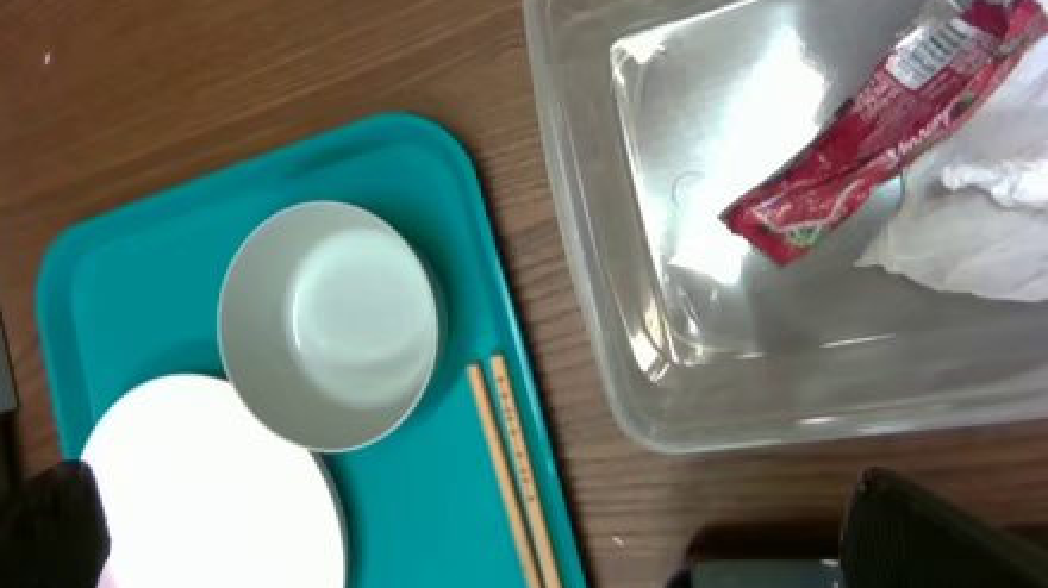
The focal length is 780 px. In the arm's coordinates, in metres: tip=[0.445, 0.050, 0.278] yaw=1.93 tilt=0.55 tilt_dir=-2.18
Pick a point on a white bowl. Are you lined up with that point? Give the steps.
White bowl: pixel (325, 308)
Where the gripper would land: (670, 308)
Error right in the image ~ -0.181 m
Error up in the image ~ -0.007 m
Image right, in the arm's axes = (cos(yaw), sin(yaw)) = (cos(1.93), sin(1.93)) = (-0.352, 0.936)
Image up, in the arm's axes = (-sin(yaw), cos(yaw)) = (-0.936, -0.352)
Move = error right * image right + error up * image up = -0.181 * (-0.352, 0.936) + (-0.007) * (-0.936, -0.352) = (0.070, -0.167) m
New position = tip + move = (0.445, 0.050) + (0.070, -0.167) = (0.515, -0.117) m
Length of the move = sqrt(0.070**2 + (-0.167)**2) = 0.181 m
Lined up (within 0.02 m)? 0.181 >= 0.02, so no
